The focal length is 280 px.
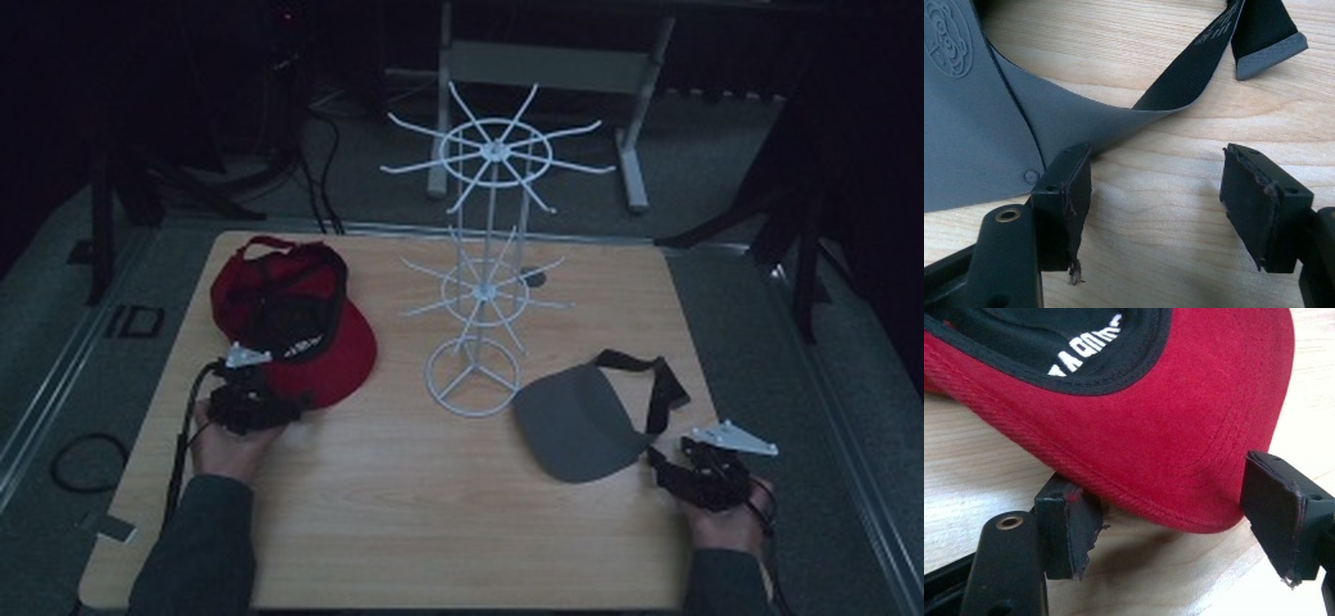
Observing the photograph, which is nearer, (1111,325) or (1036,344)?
(1036,344)

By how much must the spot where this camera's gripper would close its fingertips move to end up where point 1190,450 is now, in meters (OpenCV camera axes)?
(0.009, -0.007, 0.006)

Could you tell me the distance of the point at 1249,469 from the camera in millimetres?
88

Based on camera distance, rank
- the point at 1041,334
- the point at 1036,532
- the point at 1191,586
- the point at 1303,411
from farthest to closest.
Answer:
the point at 1303,411 > the point at 1041,334 > the point at 1191,586 > the point at 1036,532

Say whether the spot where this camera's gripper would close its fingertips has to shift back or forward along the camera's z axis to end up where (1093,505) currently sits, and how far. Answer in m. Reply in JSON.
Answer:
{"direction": "back", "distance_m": 0.027}

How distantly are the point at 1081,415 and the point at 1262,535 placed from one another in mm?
74

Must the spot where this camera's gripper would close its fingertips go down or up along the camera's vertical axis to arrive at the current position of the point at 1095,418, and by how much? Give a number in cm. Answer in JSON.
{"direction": "up", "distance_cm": 1.8}

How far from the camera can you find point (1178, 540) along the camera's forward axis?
11.8 cm

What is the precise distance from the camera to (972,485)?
0.117 meters

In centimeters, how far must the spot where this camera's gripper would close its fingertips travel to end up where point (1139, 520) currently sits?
2.8

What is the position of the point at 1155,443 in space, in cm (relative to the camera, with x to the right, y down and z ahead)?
(1.1, -0.8, 11.3)

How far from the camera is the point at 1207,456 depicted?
11.8cm

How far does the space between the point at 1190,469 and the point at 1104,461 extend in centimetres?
3.7

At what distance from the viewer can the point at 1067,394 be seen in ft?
0.363

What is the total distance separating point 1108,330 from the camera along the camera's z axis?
5.85 inches

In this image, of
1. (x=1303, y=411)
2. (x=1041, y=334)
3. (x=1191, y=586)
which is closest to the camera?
(x=1191, y=586)

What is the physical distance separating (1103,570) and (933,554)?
0.061m

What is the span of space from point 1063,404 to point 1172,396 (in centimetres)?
5.5

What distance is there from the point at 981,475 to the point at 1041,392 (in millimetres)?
46

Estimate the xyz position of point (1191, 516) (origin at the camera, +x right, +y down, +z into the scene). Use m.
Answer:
(0.021, 0.018, 0.091)

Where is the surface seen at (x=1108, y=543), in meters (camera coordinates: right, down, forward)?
(-0.008, 0.033, 0.114)

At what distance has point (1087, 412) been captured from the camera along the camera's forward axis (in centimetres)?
10.8

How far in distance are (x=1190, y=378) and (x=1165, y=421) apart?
0.124 ft

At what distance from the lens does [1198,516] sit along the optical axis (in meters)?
0.092

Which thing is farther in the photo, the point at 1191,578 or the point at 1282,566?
the point at 1191,578

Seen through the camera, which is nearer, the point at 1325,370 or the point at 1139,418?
the point at 1139,418

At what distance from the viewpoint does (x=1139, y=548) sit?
0.375 ft
